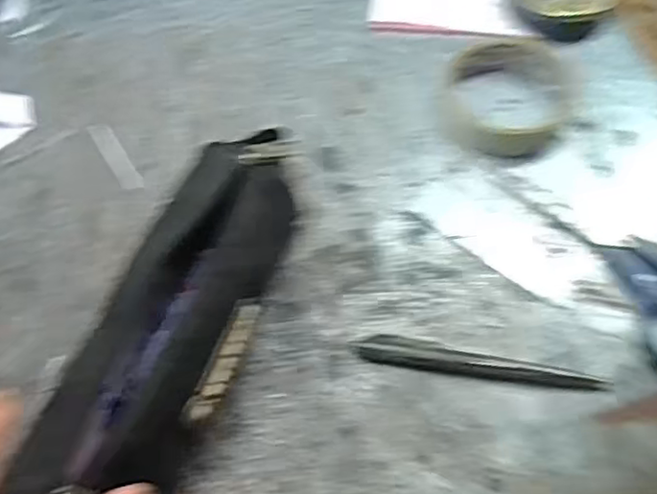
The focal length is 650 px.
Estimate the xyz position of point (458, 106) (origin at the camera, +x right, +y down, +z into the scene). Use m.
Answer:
(0.088, -0.095, 0.445)

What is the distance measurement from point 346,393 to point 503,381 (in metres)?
0.084

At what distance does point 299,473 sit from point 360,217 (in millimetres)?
159

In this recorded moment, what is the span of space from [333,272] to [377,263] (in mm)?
27

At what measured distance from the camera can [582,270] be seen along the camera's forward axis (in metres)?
0.386

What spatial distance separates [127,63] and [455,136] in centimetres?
24.5

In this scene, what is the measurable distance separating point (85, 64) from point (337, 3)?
0.195m

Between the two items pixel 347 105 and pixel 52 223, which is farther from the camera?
pixel 347 105

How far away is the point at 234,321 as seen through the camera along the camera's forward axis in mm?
340

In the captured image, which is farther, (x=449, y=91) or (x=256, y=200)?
(x=449, y=91)

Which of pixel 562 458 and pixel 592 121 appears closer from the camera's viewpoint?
pixel 562 458

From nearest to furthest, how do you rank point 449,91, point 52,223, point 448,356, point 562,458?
point 562,458 < point 448,356 < point 52,223 < point 449,91

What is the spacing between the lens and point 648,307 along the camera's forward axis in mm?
364

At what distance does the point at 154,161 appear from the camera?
0.431m

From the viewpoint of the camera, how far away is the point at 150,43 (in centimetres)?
48.8

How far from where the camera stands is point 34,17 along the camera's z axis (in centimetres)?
49.8

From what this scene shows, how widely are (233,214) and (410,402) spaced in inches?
5.41

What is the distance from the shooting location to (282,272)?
39.3cm

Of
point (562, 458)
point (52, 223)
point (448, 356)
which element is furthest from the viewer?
point (52, 223)

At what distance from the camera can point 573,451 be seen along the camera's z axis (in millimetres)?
332

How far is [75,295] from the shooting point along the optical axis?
0.384 metres

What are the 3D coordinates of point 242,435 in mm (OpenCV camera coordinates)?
(-46, 100, 345)

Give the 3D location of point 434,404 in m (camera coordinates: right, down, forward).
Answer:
(0.056, 0.084, 0.352)
